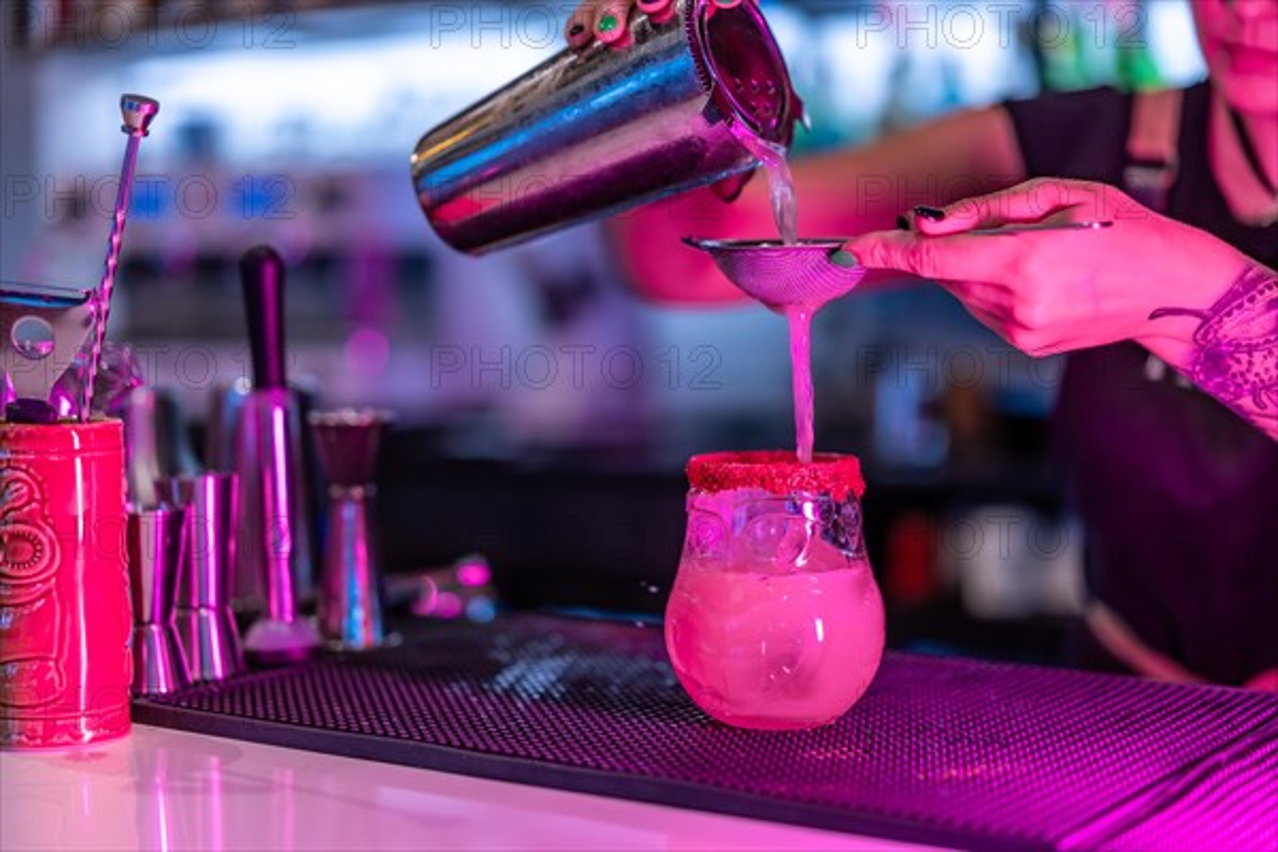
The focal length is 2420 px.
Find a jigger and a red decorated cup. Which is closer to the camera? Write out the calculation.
Jigger: pixel (350, 529), depth ≈ 124.6 cm
Red decorated cup: pixel (774, 591), depth ≈ 102.1 cm
Compare the depths: 102.1 < 124.6
Closer to the camera: red decorated cup
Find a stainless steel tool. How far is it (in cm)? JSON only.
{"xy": [812, 265], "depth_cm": 107.6}
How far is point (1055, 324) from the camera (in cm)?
112.1
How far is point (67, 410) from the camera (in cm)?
108.0
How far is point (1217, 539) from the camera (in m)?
1.498
